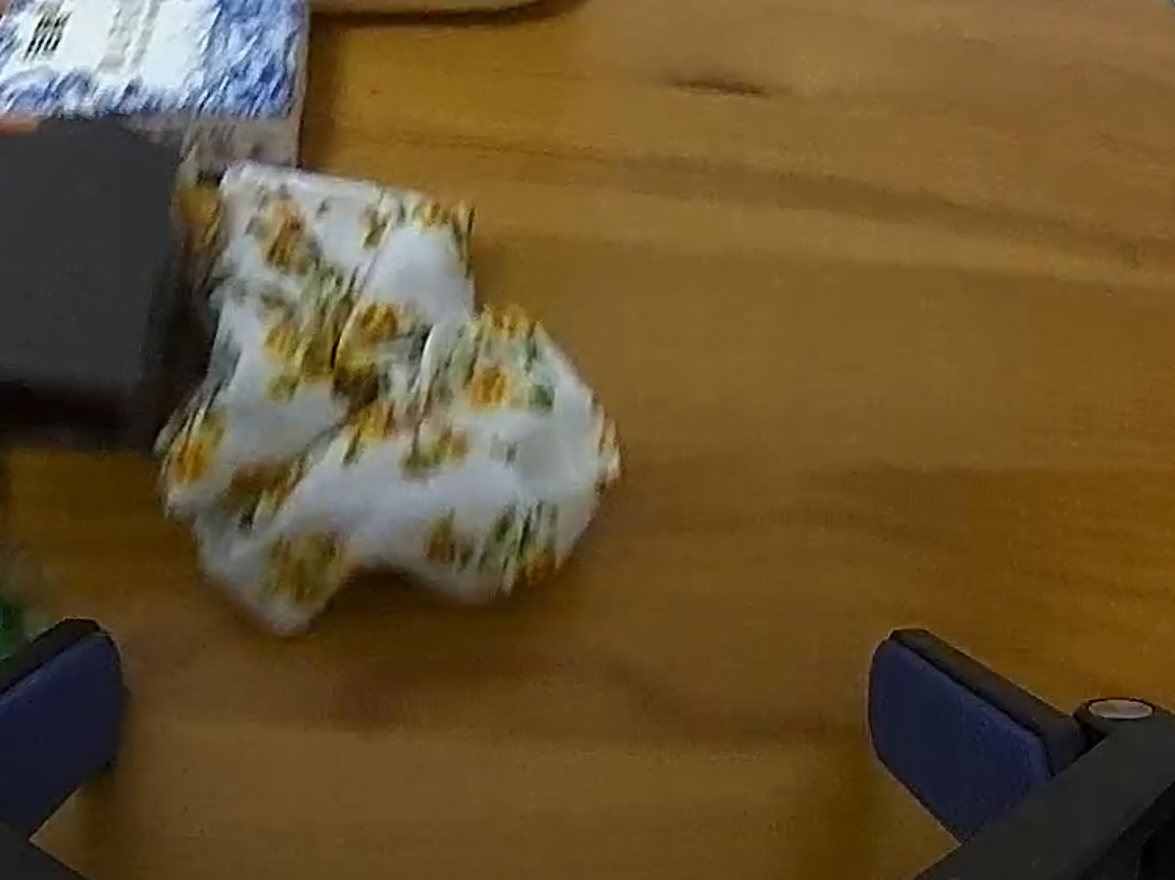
[request] Out of the floral cloth and the blue patterned box at (184, 57), which one is the farther away?
(A) the floral cloth (B) the blue patterned box
[reply] B
[request] Width across the floral cloth, please.
(A) 30 mm (B) 59 mm
[reply] B
[request] depth from camera for the black box at (61, 296)
(A) 153 mm (B) 223 mm
[reply] A
